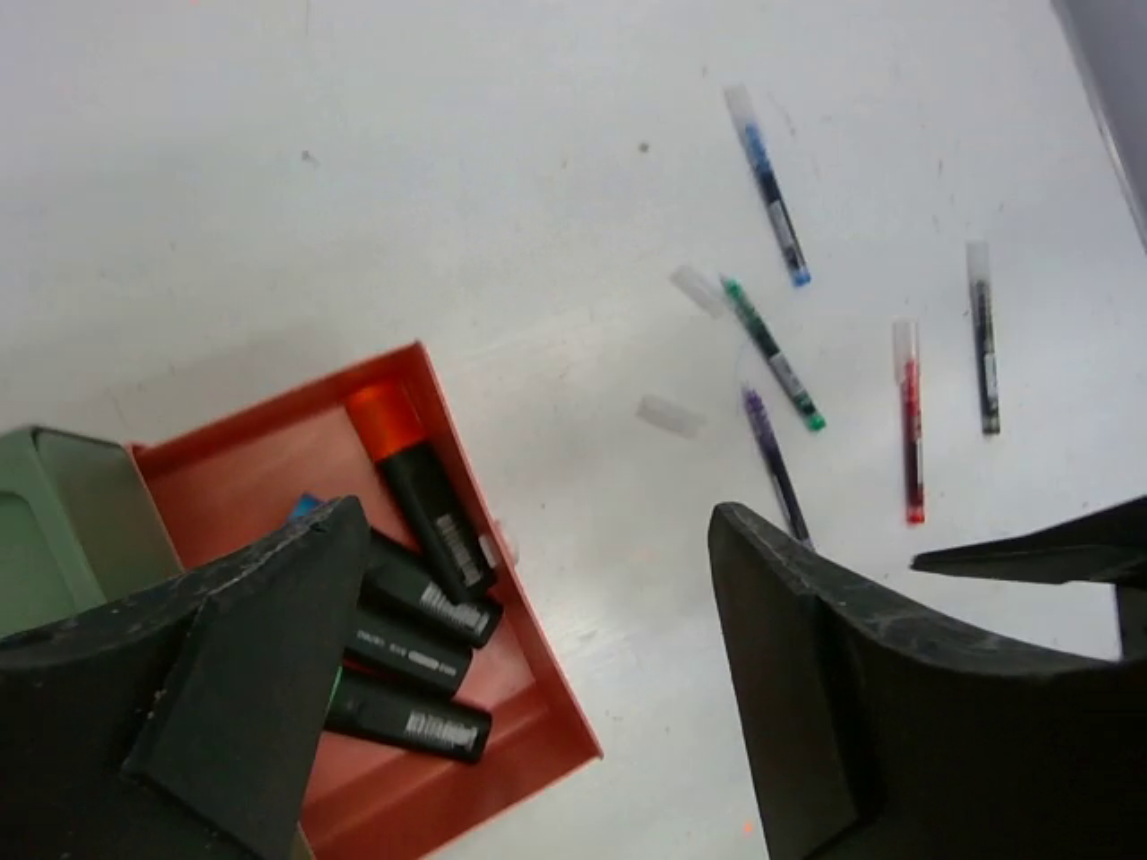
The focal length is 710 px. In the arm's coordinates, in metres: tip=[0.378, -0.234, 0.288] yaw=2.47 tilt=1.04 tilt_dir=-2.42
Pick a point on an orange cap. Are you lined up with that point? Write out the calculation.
Orange cap: pixel (380, 411)
Going straight down, the gripper lands at: (442, 522)
Gap right in the image ≈ -0.028 m
Gap up in the image ≈ 0.049 m
Image right, in the arm's axes = (cos(yaw), sin(yaw)) = (cos(2.47), sin(2.47)) = (-0.783, 0.622)
Image up, in the arm's axes = (-sin(yaw), cos(yaw)) = (-0.622, -0.783)
Move = gap right × image right + gap up × image up = -0.028 × (-0.783, 0.622) + 0.049 × (-0.622, -0.783) = (-0.009, -0.056) m
Target = tip + move = (0.378, -0.234) + (-0.009, -0.056) = (0.369, -0.290) m
Length of the move = √((-0.009)² + (-0.056)²) = 0.057 m
Lined up (within 0.02 m)? 0.057 ≥ 0.02, so no
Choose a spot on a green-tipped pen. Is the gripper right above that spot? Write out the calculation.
Green-tipped pen: pixel (739, 300)
Going straight down, the gripper lands at: (442, 522)
Gap right in the image ≈ 0.198 m
Gap up in the image ≈ 0.145 m
Image right, in the arm's axes = (cos(yaw), sin(yaw)) = (cos(2.47), sin(2.47)) = (-0.783, 0.622)
Image up, in the arm's axes = (-sin(yaw), cos(yaw)) = (-0.622, -0.783)
Move = gap right × image right + gap up × image up = 0.198 × (-0.783, 0.622) + 0.145 × (-0.622, -0.783) = (-0.245, 0.010) m
Target = tip + move = (0.378, -0.234) + (-0.245, 0.010) = (0.133, -0.224) m
Length of the move = √((-0.245)² + 0.010²) = 0.245 m
Lined up (within 0.02 m)? 0.245 ≥ 0.02, so no
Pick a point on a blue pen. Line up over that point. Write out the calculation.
Blue pen: pixel (739, 103)
Going straight down, the gripper lands at: (442, 522)
Gap right in the image ≈ 0.202 m
Gap up in the image ≈ 0.282 m
Image right, in the arm's axes = (cos(yaw), sin(yaw)) = (cos(2.47), sin(2.47)) = (-0.783, 0.622)
Image up, in the arm's axes = (-sin(yaw), cos(yaw)) = (-0.622, -0.783)
Move = gap right × image right + gap up × image up = 0.202 × (-0.783, 0.622) + 0.282 × (-0.622, -0.783) = (-0.334, -0.095) m
Target = tip + move = (0.378, -0.234) + (-0.334, -0.095) = (0.044, -0.329) m
Length of the move = √((-0.334)² + (-0.095)²) = 0.347 m
Lined up before moving (within 0.02 m)? 0.347 ≥ 0.02, so no
